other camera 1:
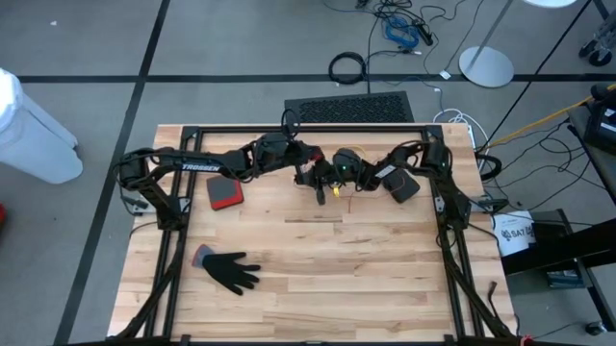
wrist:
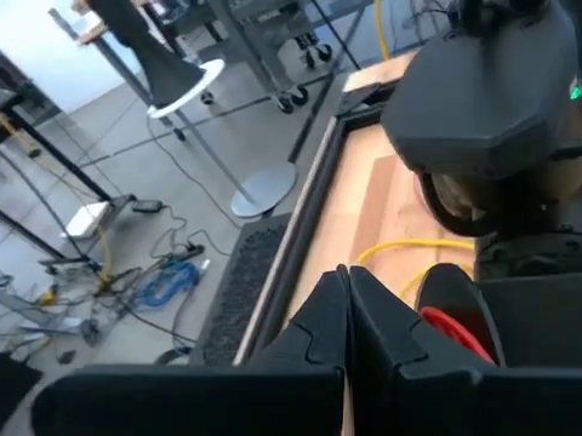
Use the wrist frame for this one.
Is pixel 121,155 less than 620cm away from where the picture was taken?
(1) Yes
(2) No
1
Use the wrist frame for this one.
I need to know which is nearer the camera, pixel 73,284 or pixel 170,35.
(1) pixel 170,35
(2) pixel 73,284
2
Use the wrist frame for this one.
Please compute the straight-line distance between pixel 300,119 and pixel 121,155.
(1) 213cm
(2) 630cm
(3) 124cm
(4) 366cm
1
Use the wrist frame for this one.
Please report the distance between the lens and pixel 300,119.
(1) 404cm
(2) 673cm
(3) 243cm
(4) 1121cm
3
